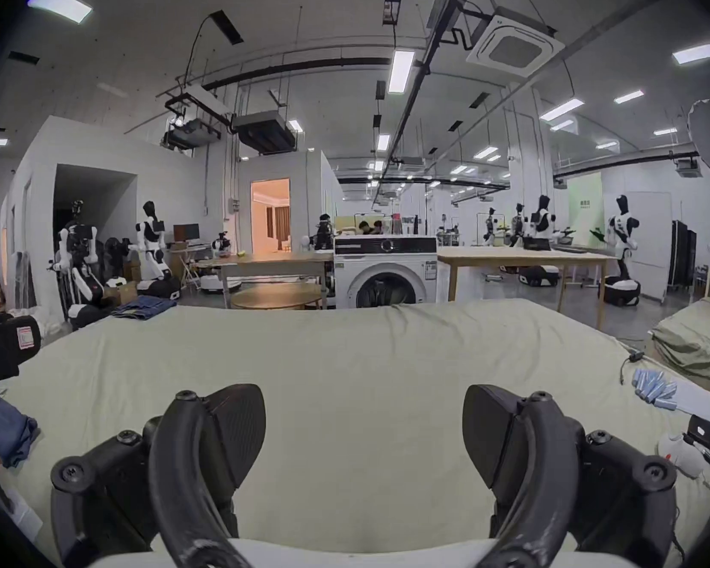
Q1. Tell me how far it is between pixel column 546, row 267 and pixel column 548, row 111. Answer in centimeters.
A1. 330.9cm

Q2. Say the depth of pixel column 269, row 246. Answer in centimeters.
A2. 688.2cm

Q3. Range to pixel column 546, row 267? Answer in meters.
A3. 3.266m

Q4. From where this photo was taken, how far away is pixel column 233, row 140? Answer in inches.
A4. 206.9in

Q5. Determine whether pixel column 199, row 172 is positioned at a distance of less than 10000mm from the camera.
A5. Yep

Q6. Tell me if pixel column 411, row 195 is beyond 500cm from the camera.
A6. Yep

